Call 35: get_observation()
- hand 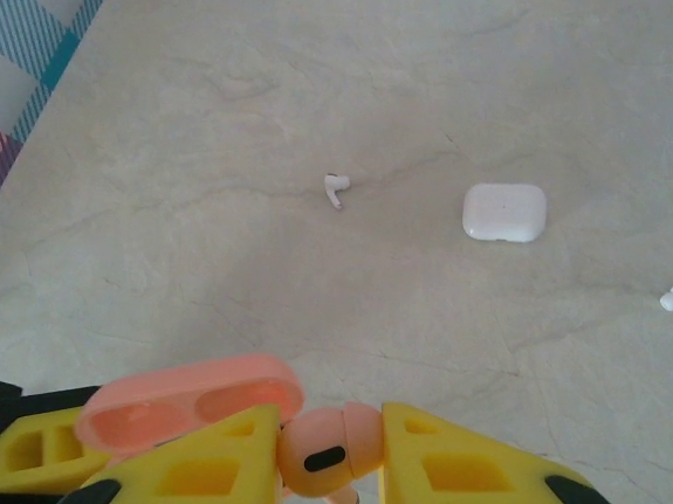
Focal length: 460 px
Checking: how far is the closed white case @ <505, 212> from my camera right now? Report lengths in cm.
Roughly 35.0 cm.

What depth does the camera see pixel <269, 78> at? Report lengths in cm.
Around 48.2 cm.

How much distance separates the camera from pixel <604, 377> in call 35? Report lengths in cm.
That's 31.6 cm.

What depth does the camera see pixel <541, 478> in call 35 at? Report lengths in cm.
It's roughly 6.2 cm from the lens.

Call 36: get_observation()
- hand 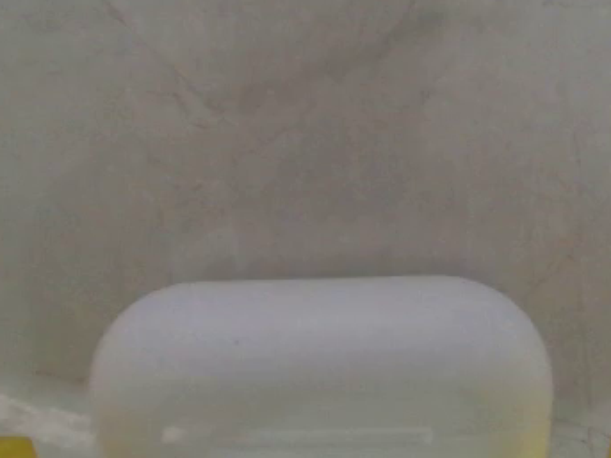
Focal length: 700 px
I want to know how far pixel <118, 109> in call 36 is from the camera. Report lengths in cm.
The camera is 9.4 cm from pixel <118, 109> in call 36.

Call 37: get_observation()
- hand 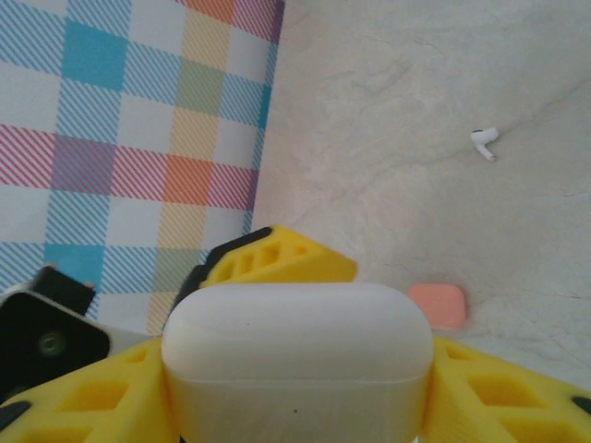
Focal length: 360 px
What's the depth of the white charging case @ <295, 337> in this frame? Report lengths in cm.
The white charging case @ <295, 337> sits about 6.9 cm away.

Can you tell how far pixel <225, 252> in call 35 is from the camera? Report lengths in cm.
Roughly 43.6 cm from the viewpoint.

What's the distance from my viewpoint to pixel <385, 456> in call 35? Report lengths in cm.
7.6 cm.

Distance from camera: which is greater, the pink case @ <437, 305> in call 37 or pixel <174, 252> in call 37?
I'd go with pixel <174, 252> in call 37.

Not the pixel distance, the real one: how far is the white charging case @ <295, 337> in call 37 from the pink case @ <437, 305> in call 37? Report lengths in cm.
About 32.9 cm, straight-line.

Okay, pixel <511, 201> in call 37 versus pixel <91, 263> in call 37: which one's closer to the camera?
Pixel <511, 201> in call 37 is closer to the camera.

